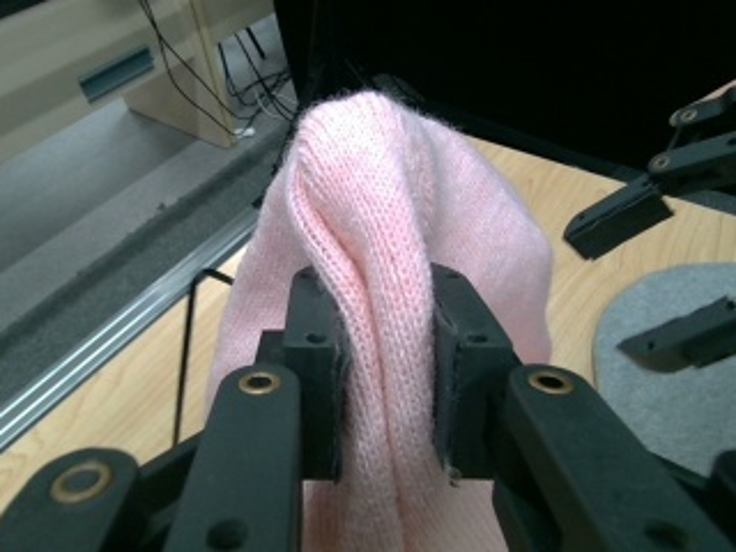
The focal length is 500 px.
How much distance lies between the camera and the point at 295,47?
1.38 metres

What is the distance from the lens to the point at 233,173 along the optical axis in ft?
4.95

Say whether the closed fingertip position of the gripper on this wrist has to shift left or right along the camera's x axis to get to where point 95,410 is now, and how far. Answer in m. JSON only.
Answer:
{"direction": "left", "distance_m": 0.202}

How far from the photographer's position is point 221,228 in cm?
134.2

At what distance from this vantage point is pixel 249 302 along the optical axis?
14.7 centimetres

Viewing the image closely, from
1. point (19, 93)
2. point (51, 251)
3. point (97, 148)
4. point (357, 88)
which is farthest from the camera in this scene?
point (97, 148)

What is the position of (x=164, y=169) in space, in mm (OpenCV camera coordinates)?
(-655, -345, 1545)

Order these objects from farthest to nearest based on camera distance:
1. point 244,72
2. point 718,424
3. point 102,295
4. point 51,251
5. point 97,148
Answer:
point 244,72, point 97,148, point 51,251, point 102,295, point 718,424

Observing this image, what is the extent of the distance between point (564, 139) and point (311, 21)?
2.384 feet

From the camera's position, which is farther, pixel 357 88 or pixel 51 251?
pixel 357 88

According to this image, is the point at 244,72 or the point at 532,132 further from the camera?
the point at 244,72

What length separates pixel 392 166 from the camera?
96 millimetres

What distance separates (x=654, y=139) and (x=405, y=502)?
133.4cm

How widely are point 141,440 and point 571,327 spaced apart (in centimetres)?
32.1

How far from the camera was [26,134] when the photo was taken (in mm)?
1086

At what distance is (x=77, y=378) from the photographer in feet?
3.39

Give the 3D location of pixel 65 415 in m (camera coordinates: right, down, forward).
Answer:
(-0.224, 0.103, 0.348)

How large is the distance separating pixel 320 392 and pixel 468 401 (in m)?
0.02

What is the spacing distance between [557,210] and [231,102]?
160.2cm

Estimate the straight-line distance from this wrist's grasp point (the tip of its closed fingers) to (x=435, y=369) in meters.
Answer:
0.03

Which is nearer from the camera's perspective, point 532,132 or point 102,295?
point 102,295

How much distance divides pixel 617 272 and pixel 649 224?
214mm

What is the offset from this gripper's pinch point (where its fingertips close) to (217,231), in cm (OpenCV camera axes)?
(-41.4, -13.0, 122.0)

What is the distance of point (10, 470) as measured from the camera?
0.32 meters

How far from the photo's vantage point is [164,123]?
173.5 cm

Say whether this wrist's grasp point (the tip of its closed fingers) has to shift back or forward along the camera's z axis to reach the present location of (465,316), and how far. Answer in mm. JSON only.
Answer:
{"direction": "back", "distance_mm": 25}

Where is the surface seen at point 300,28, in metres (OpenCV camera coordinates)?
(-0.185, -0.668, 1.326)
